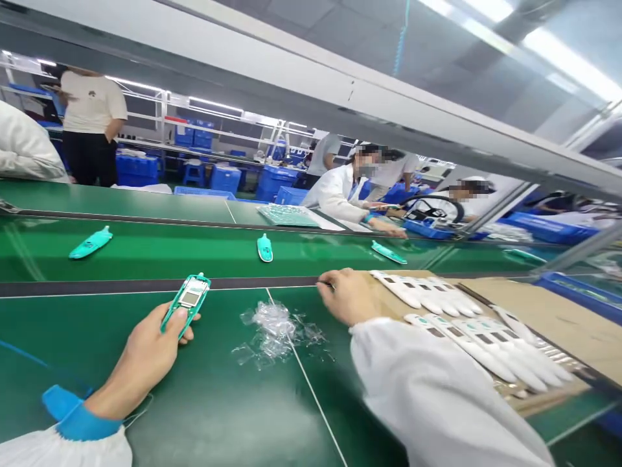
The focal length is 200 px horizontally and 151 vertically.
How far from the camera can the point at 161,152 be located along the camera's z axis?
2.69m

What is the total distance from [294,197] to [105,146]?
1.91 meters

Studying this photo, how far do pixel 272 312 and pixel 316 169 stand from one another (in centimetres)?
273.9

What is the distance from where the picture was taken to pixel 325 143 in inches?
104.42

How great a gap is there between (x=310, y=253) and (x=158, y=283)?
1.22 m

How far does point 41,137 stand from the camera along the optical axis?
49.1cm

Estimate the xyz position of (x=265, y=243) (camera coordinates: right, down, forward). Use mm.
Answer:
(-139, 43, 610)

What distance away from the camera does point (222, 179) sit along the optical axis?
2.94 m

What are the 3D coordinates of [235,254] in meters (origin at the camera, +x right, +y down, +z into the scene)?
(-0.527, 0.199, 1.354)

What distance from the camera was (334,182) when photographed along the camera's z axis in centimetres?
116.6

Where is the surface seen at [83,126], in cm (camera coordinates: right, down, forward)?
(-178.0, -114.6, 116.2)

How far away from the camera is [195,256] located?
1.30 metres

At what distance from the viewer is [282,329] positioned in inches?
14.05

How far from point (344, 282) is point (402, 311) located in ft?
0.62

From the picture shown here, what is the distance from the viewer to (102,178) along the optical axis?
5.268ft

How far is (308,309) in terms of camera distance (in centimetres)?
44.1

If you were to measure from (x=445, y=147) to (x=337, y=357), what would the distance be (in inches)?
31.37
